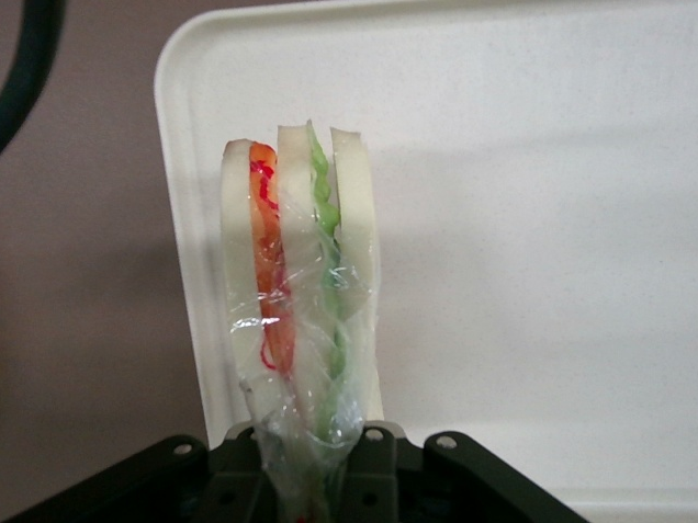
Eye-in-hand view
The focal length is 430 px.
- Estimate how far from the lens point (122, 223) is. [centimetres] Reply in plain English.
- 21.8 cm.
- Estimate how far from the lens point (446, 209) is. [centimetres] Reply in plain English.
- 20.2 cm.
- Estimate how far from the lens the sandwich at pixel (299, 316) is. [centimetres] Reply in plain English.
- 12.7 cm.
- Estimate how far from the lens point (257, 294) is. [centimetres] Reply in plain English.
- 12.9 cm.
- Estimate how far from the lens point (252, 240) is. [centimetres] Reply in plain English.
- 13.2 cm.
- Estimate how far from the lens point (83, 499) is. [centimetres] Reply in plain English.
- 9.2 cm.
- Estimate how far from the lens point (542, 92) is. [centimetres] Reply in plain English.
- 18.8 cm, roughly.
